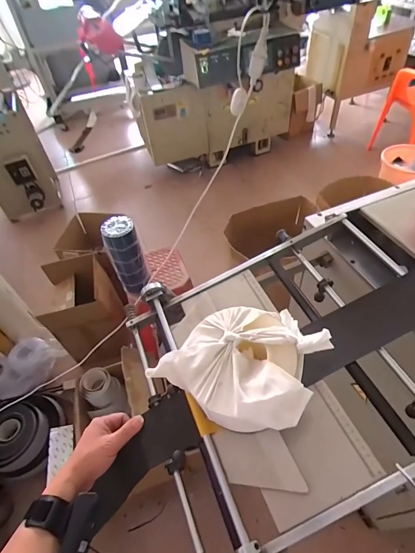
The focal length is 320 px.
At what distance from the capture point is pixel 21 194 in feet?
6.659

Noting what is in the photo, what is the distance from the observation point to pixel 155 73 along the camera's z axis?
2.190 m

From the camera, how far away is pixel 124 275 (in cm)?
116.3

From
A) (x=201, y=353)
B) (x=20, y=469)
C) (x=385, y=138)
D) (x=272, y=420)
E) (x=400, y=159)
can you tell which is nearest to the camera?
(x=272, y=420)

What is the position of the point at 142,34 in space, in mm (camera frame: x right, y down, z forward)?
(-404, -1505, 1988)

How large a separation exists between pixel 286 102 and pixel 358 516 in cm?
248.3

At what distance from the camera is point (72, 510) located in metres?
0.428

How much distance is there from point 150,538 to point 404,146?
2.437 meters

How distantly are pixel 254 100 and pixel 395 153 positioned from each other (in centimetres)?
97.7

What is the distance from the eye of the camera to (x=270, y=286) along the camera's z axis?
2.514 feet

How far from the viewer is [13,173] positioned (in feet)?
6.195

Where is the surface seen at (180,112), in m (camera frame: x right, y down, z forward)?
(-0.182, -1.099, 2.140)

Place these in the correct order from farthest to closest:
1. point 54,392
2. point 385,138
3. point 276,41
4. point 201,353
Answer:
1. point 385,138
2. point 276,41
3. point 54,392
4. point 201,353

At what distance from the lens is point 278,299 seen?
2.522 feet

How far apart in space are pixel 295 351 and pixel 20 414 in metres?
1.311

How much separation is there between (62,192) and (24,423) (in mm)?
1592

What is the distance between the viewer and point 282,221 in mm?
1426

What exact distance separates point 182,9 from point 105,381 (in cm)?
203.0

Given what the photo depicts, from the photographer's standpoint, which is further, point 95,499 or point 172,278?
point 172,278

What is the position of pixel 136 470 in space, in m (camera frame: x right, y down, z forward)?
(-0.106, 0.288, 0.474)

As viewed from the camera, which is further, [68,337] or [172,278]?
[68,337]

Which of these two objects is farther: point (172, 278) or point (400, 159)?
point (400, 159)

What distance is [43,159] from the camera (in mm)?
2088
